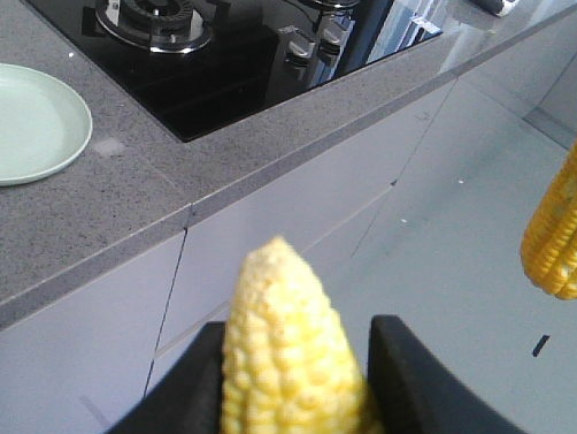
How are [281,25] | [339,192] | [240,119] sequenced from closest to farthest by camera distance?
[240,119]
[281,25]
[339,192]

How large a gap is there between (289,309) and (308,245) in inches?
44.85

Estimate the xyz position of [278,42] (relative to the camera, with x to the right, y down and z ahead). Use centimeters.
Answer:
(-1.6, -30.1, 97.6)

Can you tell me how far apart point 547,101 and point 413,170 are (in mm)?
1541

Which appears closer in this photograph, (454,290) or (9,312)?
(9,312)

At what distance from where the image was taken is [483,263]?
2061 millimetres

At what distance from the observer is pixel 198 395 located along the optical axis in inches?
3.31

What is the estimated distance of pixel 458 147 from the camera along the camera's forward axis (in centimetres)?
180.3

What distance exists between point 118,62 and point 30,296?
15.25 inches

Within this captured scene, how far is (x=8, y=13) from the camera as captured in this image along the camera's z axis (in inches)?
32.03

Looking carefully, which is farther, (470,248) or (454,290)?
(470,248)

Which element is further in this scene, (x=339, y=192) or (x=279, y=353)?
(x=339, y=192)

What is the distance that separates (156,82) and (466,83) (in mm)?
776

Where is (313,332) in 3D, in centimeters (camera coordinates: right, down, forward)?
(0.4, 1.9, 9.3)

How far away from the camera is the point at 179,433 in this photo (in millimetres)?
76

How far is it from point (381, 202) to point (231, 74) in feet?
2.382

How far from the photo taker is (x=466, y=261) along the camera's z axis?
203.7 centimetres

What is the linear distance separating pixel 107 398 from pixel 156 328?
0.482 feet

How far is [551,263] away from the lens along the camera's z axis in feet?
0.928

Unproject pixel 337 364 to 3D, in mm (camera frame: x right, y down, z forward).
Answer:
(8, 24, 93)

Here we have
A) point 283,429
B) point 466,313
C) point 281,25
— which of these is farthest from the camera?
point 466,313

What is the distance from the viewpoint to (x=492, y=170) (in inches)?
98.59

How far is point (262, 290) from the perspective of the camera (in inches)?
3.75
